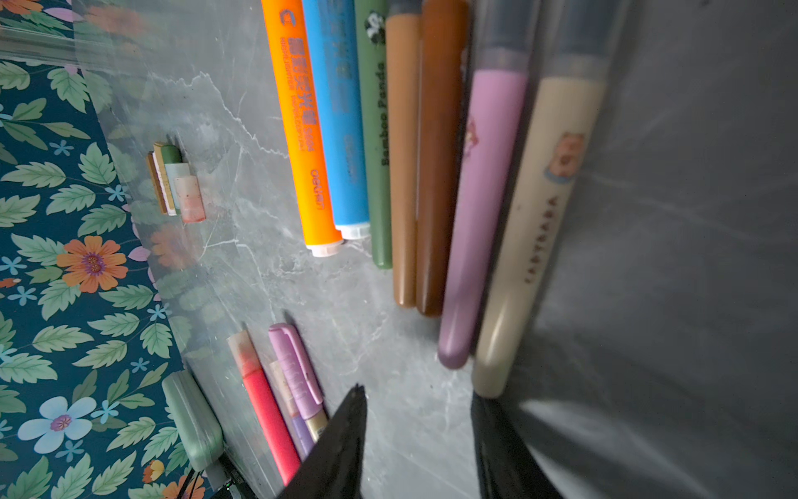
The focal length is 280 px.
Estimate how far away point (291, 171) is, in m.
0.140
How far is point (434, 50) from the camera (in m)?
0.067
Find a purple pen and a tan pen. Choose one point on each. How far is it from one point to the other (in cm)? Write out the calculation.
Purple pen: pixel (505, 47), depth ~ 5.7 cm
Tan pen: pixel (403, 25), depth ~ 7.0 cm
Gap in the image plane ~ 2.5 cm
Depth gap = 7.0 - 5.7 = 1.3 cm
Straight-line distance = sqrt(gap in the image plane**2 + depth gap**2) = sqrt(2.5**2 + 1.3**2) = 2.8 cm
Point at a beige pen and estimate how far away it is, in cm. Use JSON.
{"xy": [572, 89], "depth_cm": 5.1}
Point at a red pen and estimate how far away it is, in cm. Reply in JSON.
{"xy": [270, 416], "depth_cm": 23.8}
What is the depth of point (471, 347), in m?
0.092
